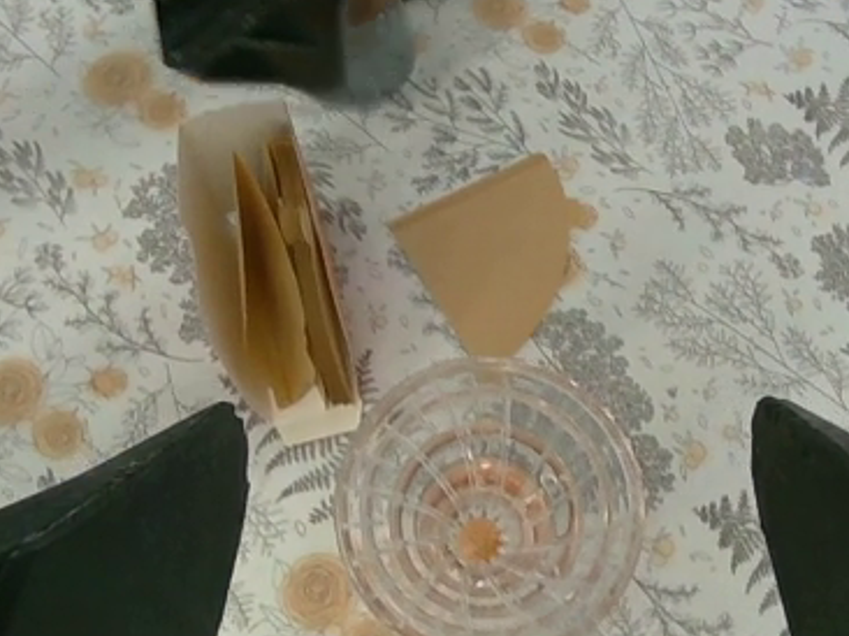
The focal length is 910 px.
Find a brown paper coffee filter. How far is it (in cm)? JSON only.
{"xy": [488, 247], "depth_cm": 57.5}
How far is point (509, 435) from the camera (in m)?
0.349
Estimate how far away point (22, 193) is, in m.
0.570
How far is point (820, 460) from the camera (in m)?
0.119
